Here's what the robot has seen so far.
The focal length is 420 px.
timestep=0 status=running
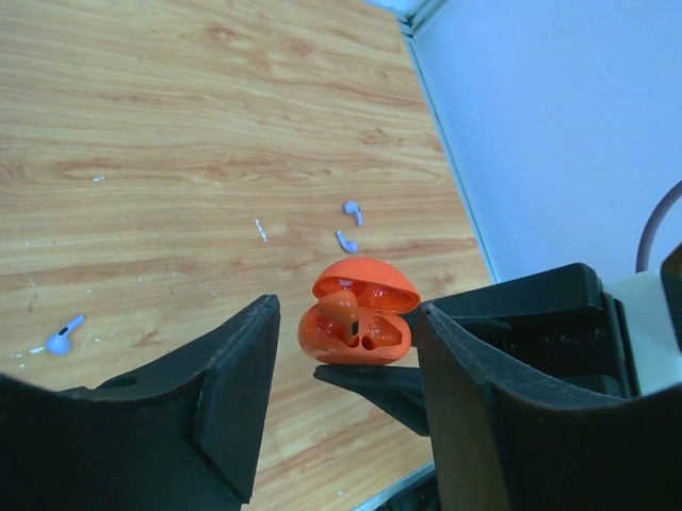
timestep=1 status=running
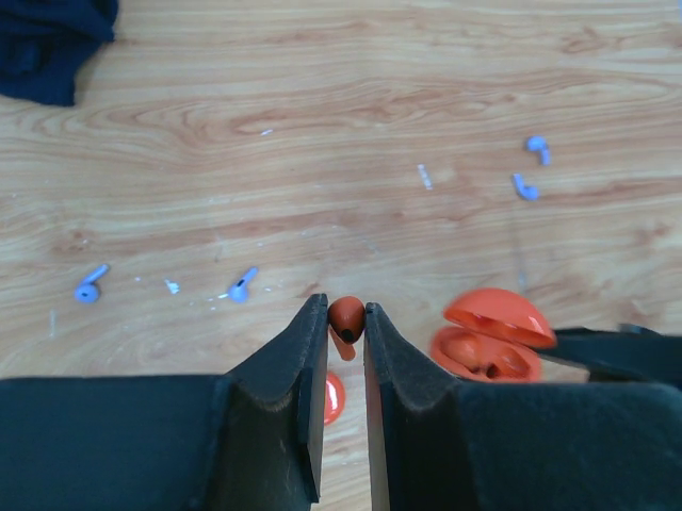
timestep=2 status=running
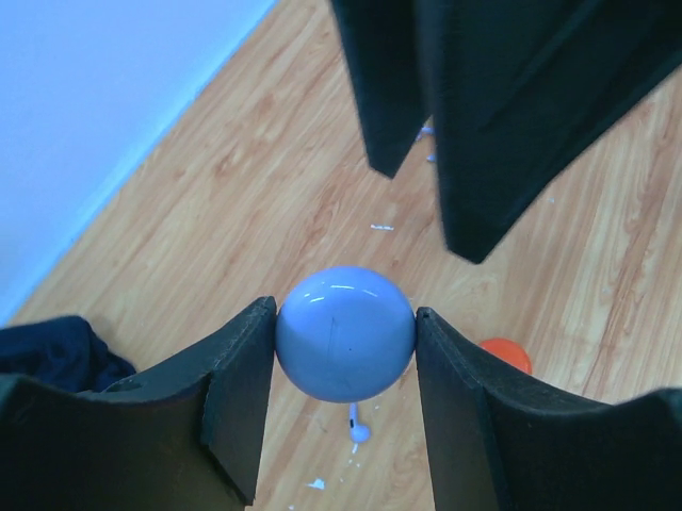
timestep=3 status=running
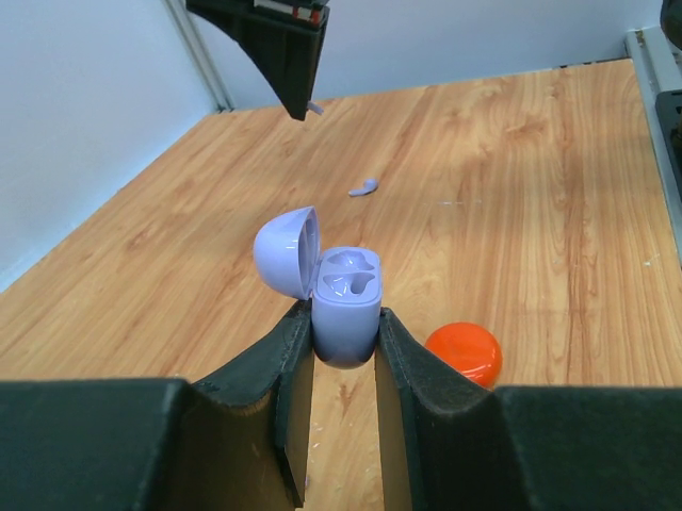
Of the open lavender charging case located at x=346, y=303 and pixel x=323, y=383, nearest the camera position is the open lavender charging case located at x=346, y=303.
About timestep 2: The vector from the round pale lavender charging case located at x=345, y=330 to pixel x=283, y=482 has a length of eleven inches.
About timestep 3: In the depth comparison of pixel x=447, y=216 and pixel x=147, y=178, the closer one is pixel x=447, y=216.
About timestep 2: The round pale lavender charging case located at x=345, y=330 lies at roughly five inches from the camera.
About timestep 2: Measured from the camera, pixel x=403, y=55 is six inches away.
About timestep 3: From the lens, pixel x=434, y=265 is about fourteen inches away.
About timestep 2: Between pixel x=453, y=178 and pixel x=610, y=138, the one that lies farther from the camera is pixel x=610, y=138.
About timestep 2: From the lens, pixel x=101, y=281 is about twenty-one inches away.
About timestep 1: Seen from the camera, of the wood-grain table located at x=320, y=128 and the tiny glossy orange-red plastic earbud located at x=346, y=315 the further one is the wood-grain table.
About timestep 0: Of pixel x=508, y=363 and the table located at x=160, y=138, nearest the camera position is pixel x=508, y=363.
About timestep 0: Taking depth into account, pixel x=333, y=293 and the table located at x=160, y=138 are thirteen inches apart.
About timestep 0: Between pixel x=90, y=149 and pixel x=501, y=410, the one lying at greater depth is pixel x=90, y=149.
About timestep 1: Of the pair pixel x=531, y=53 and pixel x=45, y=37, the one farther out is pixel x=531, y=53.
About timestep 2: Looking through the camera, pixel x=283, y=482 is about fourteen inches away.
